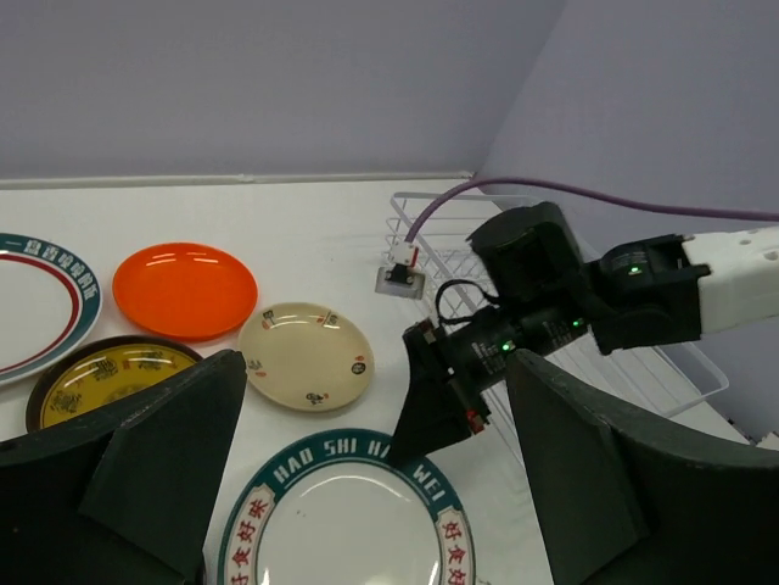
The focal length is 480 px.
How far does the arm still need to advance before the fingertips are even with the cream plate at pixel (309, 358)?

The cream plate at pixel (309, 358): 20.4 cm.

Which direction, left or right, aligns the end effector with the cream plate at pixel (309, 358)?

Confirmed: left.

